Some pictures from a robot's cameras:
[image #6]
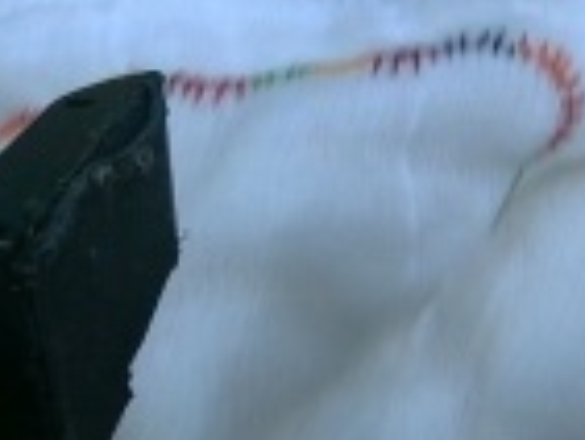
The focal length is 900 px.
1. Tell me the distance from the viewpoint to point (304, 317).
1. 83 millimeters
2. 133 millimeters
2. 133 millimeters
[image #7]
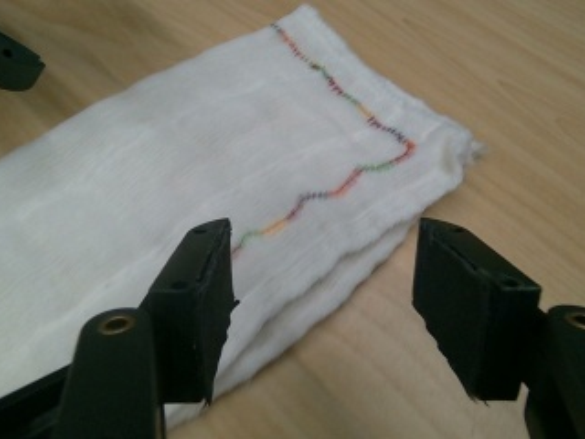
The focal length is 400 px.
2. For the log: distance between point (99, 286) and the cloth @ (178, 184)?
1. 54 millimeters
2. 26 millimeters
1. 54 millimeters
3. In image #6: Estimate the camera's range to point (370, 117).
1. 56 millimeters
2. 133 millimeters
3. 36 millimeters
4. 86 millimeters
2. 133 millimeters
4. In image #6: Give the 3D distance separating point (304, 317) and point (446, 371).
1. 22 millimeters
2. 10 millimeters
1. 22 millimeters
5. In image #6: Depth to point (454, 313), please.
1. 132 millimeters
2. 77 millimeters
1. 132 millimeters
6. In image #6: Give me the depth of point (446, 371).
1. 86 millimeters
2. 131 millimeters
2. 131 millimeters
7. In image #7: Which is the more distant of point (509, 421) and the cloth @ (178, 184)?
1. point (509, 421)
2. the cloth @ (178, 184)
2. the cloth @ (178, 184)
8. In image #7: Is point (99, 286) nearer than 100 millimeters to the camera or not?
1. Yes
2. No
2. No
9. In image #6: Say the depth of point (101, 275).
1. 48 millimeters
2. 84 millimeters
2. 84 millimeters
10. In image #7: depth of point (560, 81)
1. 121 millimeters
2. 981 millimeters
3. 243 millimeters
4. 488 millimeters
3. 243 millimeters
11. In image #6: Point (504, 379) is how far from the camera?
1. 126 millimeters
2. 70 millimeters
1. 126 millimeters
